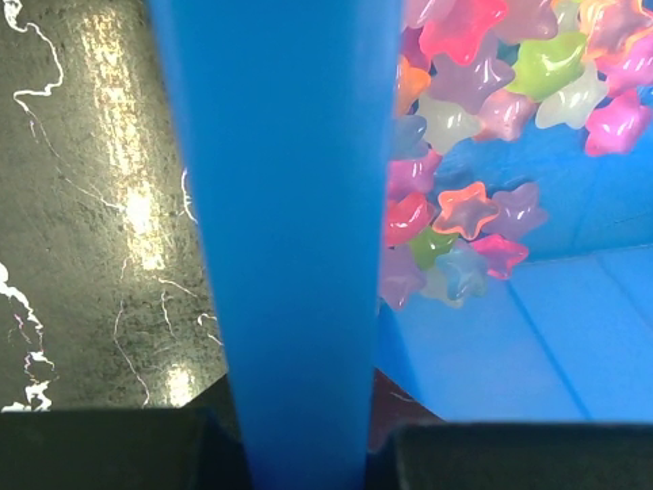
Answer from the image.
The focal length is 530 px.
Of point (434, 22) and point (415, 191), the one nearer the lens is point (434, 22).
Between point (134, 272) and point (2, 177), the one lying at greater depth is point (134, 272).
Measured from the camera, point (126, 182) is 19.5 cm away.
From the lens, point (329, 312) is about 4.1 cm away.
